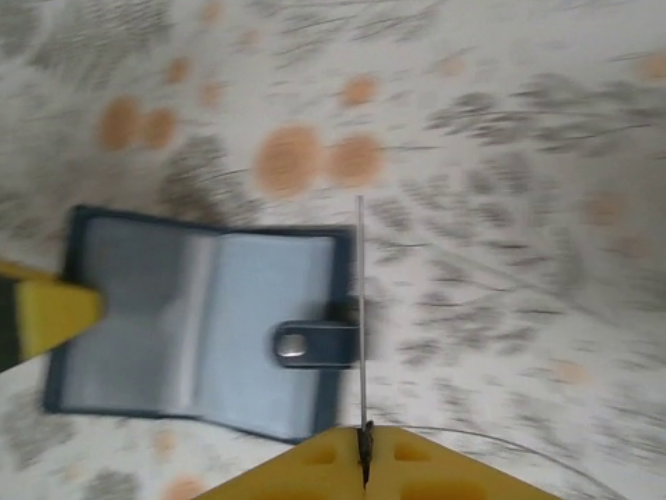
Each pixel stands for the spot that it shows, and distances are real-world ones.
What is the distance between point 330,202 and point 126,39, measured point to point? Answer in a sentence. Between point 330,202 and point 126,39, the distance is 21.8 cm.
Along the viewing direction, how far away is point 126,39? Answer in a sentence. Looking through the camera, point 126,39 is about 38.4 cm away.
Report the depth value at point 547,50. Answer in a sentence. Point 547,50 is at a depth of 23.5 cm.
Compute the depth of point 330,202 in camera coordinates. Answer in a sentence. Along the camera's viewing axis, point 330,202 is 27.6 cm out.
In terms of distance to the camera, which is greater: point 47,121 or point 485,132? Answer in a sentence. In this photo, of point 47,121 and point 485,132, the more distant one is point 47,121.
